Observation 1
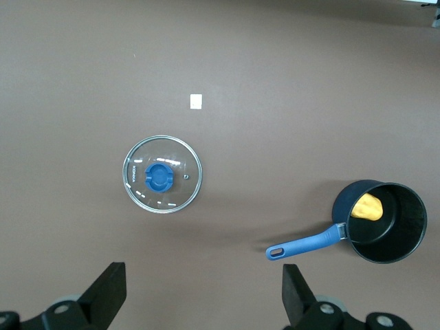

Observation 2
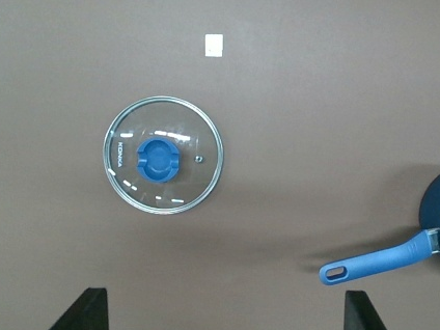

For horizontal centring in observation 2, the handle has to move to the left.
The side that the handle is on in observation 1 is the right.
